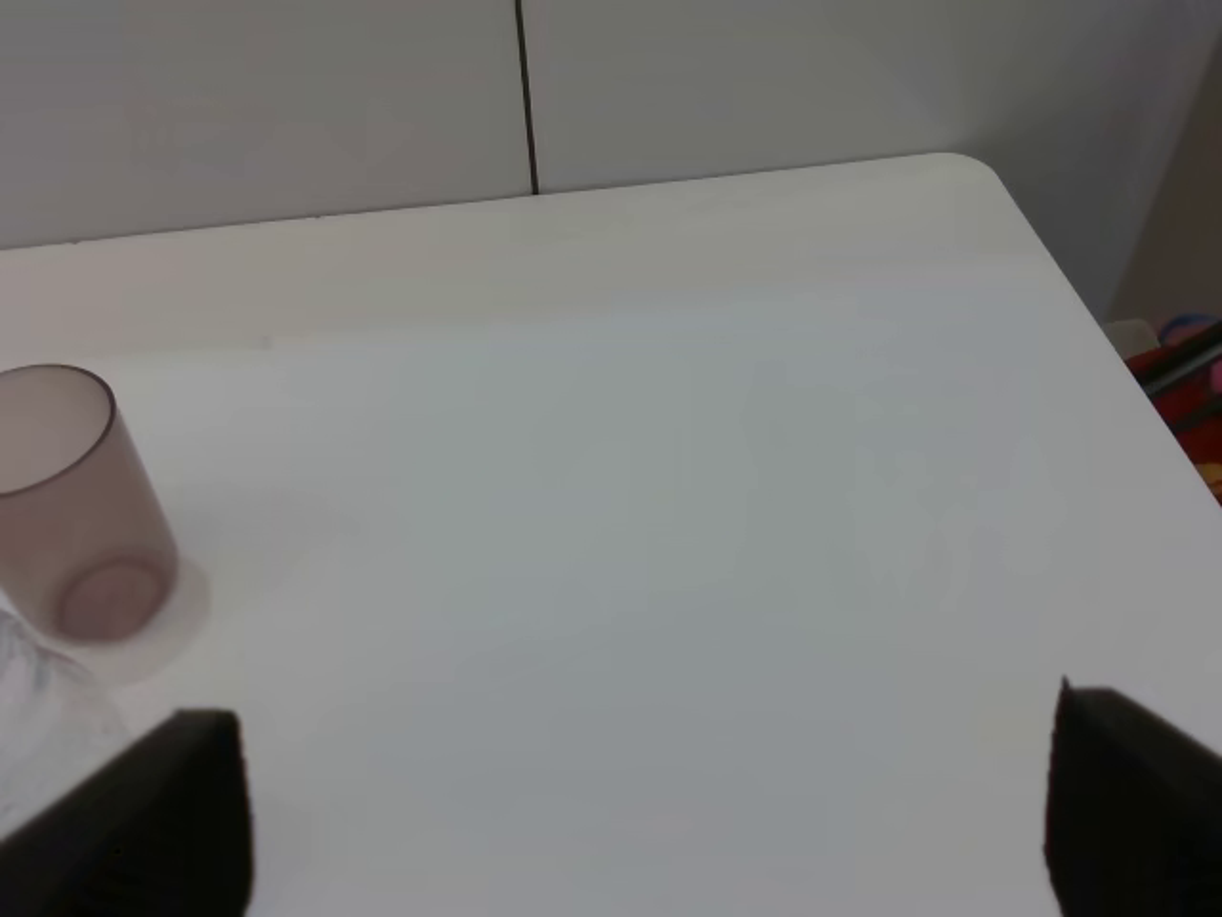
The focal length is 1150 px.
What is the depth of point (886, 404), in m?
0.53
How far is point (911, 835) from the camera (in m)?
0.39
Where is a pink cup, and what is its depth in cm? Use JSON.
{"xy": [77, 505], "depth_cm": 40.8}
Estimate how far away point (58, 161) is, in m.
0.62
